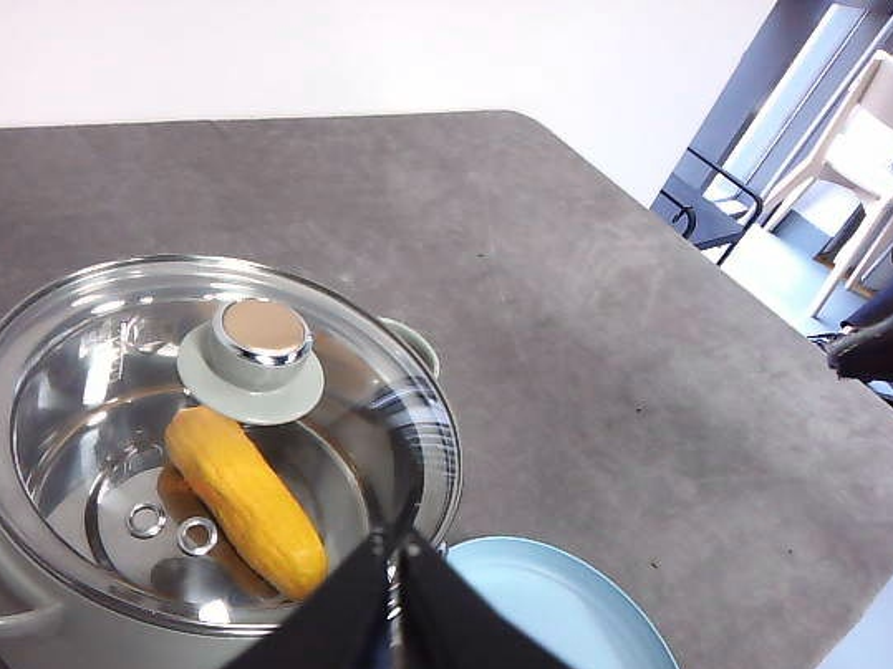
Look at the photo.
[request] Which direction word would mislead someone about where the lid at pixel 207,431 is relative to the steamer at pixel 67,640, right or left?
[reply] left
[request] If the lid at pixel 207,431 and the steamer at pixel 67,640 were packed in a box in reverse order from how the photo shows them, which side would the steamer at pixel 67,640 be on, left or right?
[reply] right
